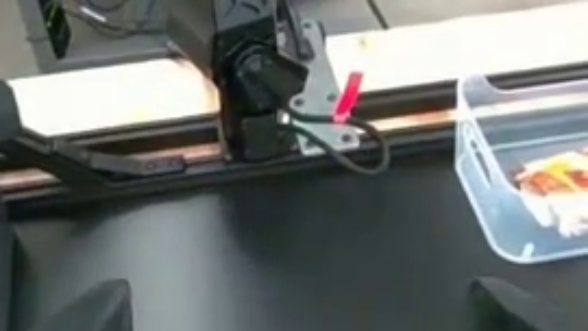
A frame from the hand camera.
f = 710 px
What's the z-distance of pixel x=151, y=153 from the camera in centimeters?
62.8 cm.
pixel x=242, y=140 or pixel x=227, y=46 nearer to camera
Pixel x=227, y=46.
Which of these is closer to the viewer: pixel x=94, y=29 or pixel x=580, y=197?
Pixel x=580, y=197.
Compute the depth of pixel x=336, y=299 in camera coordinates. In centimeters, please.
52.4 cm.
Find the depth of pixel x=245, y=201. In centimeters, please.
59.6 cm.
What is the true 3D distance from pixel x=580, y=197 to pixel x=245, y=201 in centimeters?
25.7 cm.
